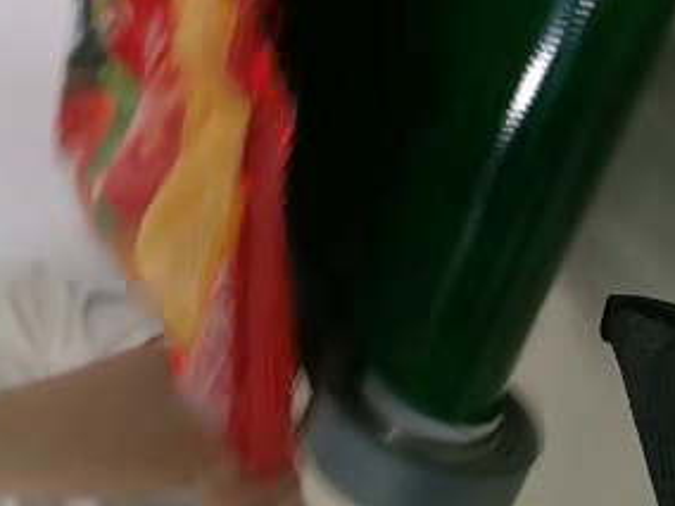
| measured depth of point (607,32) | 12 centimeters |
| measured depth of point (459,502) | 15 centimeters |
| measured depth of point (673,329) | 10 centimeters |
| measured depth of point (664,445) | 10 centimeters |
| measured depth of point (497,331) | 14 centimeters |
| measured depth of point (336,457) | 15 centimeters |
